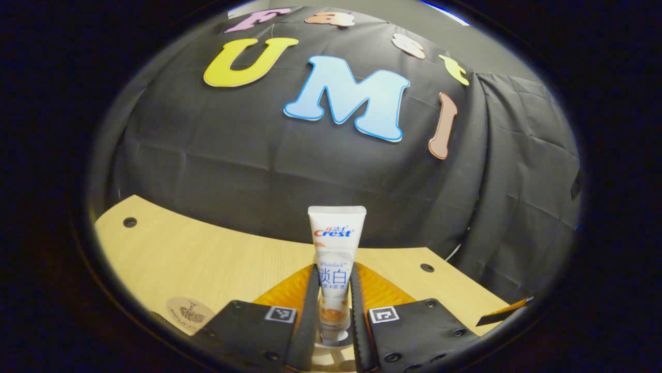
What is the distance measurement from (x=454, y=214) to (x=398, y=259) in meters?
0.517

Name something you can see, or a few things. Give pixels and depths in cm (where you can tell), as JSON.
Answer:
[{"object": "white toothpaste tube", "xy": [336, 248], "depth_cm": 10.0}, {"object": "coaster", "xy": [189, 313]}]

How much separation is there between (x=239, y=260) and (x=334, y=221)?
36.3 centimetres

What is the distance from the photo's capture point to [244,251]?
0.364 metres

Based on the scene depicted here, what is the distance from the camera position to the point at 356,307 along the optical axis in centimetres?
7.0

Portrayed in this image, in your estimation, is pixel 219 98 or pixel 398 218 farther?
pixel 398 218

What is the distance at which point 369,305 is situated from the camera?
2.83 inches

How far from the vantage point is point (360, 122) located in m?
0.517

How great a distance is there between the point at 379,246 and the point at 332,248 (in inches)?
24.28

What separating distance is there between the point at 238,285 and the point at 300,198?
35.8 centimetres

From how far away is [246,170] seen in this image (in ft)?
1.563

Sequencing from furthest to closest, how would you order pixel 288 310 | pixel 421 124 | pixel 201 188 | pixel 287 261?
pixel 421 124, pixel 201 188, pixel 287 261, pixel 288 310

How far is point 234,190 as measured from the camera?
0.474 metres

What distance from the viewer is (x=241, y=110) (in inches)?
17.29

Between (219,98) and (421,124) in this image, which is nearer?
(219,98)

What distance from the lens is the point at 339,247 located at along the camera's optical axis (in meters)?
0.100

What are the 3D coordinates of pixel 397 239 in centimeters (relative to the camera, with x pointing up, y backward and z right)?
(-24.5, -65.7, 28.8)

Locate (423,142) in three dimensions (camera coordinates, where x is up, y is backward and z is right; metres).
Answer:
(0.228, -0.592, 0.384)
